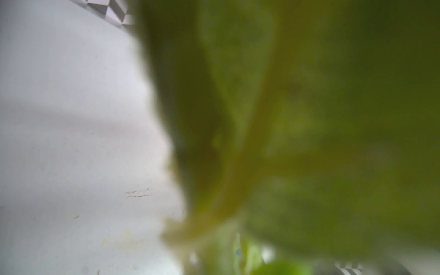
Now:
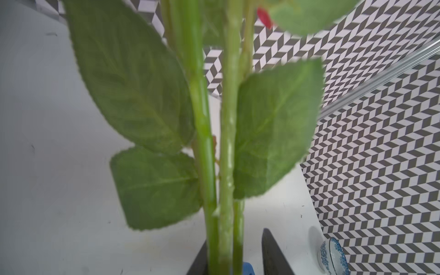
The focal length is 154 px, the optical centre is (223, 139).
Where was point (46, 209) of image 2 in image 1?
out of view
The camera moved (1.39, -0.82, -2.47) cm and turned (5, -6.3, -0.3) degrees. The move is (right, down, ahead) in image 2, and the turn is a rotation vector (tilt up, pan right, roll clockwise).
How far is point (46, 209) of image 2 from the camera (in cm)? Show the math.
In image 1: out of view, so can't triangulate
Depth by eye ~ 18.1 cm
